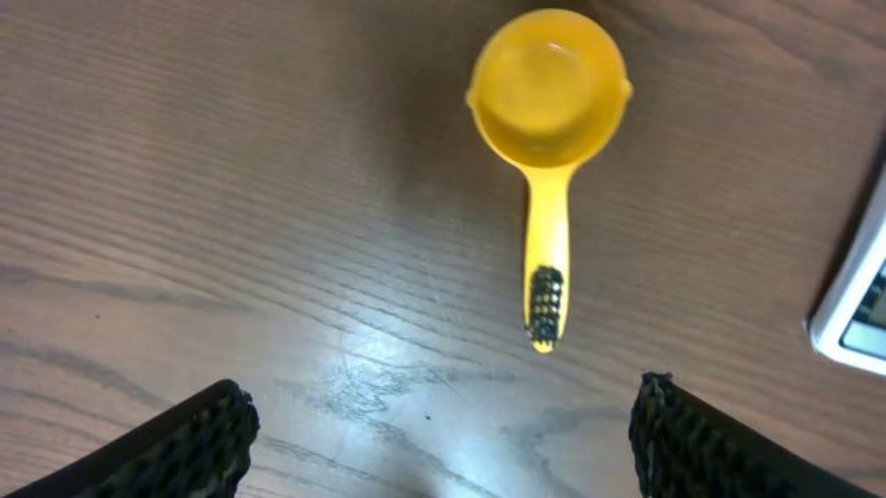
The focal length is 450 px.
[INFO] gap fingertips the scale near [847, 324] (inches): 9.0
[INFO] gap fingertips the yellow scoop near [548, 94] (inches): 6.7
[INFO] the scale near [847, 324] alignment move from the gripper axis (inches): right: 7.6 and down: 2.1
